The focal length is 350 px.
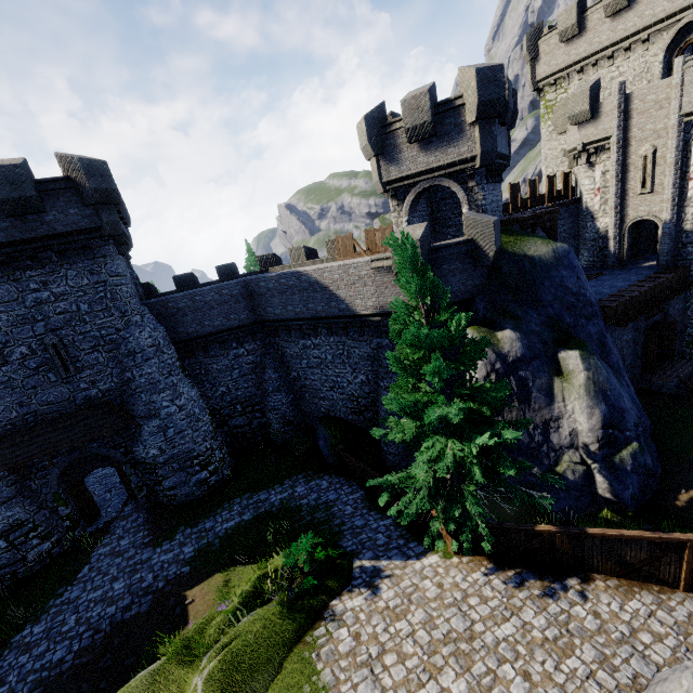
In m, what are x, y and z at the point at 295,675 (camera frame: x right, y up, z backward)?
(-1.22, -7.77, -8.20)

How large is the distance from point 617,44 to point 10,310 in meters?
38.9

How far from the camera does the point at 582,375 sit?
1405 centimetres

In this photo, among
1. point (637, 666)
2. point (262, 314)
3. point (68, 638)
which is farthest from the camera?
point (262, 314)

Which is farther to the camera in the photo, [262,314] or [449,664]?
[262,314]

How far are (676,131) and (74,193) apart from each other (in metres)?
30.9

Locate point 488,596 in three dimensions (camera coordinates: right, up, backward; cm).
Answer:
(398, -698, -969)

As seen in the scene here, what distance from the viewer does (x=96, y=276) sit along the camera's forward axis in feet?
53.6

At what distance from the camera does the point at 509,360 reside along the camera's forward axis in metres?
14.5

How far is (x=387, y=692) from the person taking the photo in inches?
303

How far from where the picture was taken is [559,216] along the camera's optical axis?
82.8 feet

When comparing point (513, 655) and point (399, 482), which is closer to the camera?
point (513, 655)

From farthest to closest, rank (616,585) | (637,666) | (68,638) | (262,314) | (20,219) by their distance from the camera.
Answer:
1. (262,314)
2. (20,219)
3. (68,638)
4. (616,585)
5. (637,666)

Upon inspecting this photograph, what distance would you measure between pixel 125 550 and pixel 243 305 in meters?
13.5

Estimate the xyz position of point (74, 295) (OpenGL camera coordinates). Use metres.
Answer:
(-12.61, 2.38, -16.05)

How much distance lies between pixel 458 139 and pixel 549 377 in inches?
446

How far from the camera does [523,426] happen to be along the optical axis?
11.4 meters

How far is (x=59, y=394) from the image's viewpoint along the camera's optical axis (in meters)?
16.5

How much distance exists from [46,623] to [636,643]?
65.1 ft

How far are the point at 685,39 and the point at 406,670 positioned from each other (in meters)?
35.2

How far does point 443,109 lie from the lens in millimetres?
15578

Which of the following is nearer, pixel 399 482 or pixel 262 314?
pixel 399 482

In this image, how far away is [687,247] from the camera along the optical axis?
2097cm
